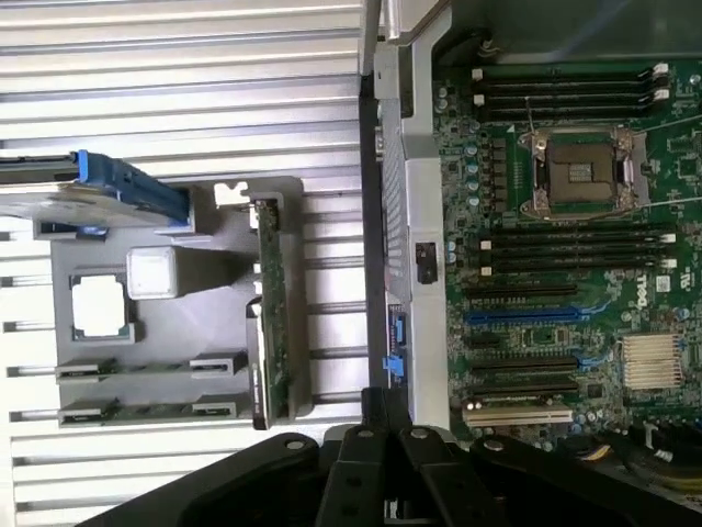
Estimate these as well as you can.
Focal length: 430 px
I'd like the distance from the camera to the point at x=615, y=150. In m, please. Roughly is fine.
0.35m

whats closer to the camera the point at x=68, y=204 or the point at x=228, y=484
the point at x=228, y=484

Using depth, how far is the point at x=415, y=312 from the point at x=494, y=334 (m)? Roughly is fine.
0.18m

